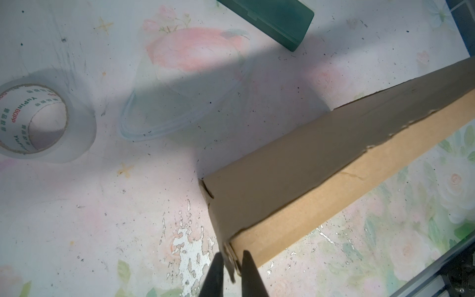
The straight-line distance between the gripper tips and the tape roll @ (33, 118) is 33.2 cm.
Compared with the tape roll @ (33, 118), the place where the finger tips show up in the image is lower.
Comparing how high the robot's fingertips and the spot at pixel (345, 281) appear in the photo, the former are higher.
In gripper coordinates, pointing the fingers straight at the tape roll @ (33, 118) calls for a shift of 27.6 cm to the left and 3.5 cm up.
